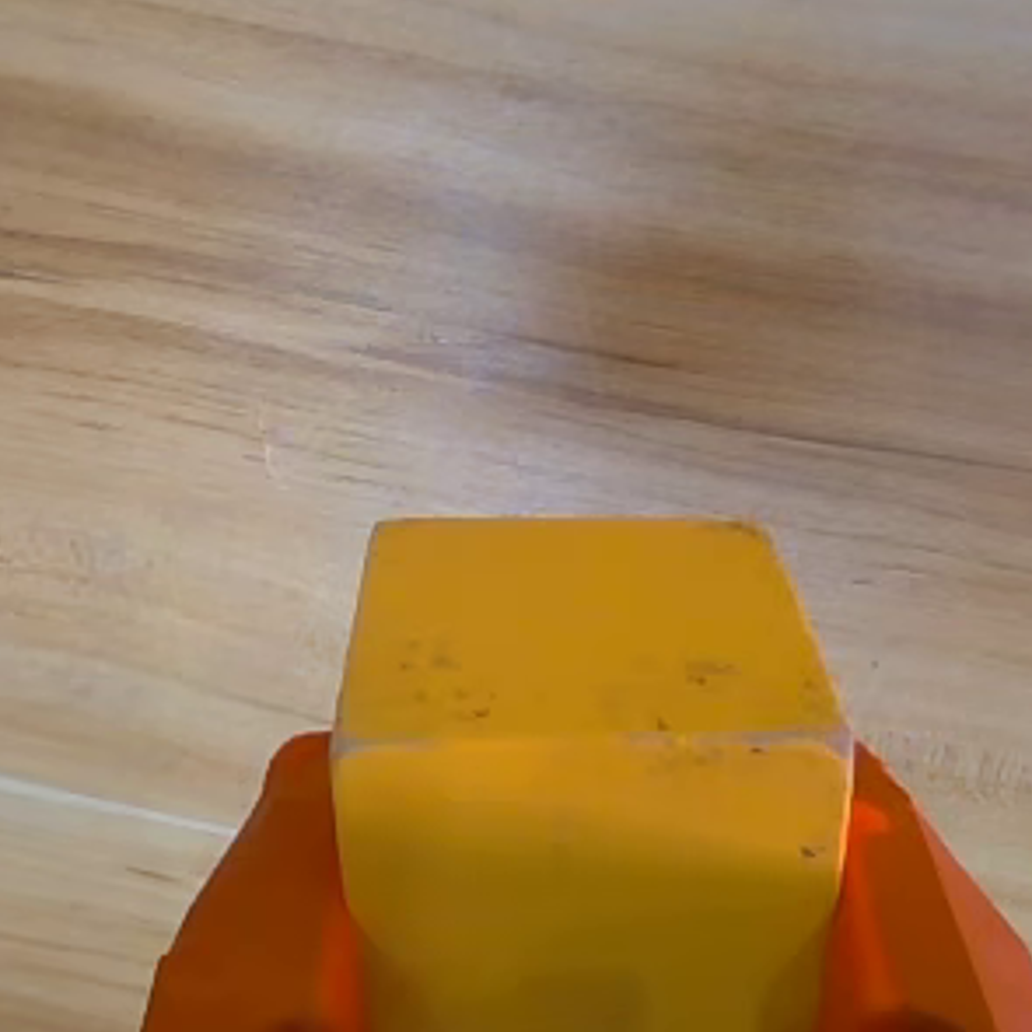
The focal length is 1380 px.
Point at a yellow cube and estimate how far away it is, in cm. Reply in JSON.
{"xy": [592, 753], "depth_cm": 11.0}
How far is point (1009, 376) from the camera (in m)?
0.20
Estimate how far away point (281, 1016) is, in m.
0.10
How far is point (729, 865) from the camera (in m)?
0.12
